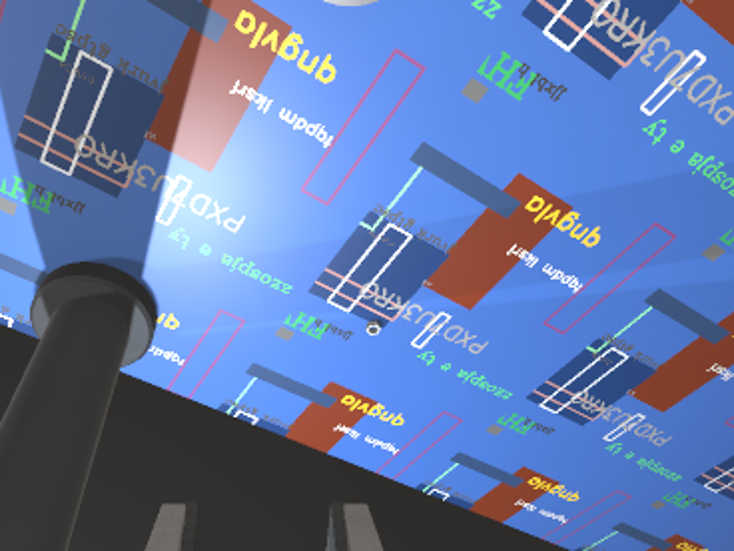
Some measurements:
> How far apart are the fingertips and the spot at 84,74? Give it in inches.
13.1in
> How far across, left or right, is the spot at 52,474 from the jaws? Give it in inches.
Left by 4.5in
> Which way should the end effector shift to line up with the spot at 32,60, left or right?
Left
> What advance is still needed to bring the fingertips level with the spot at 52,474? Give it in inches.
6.3in
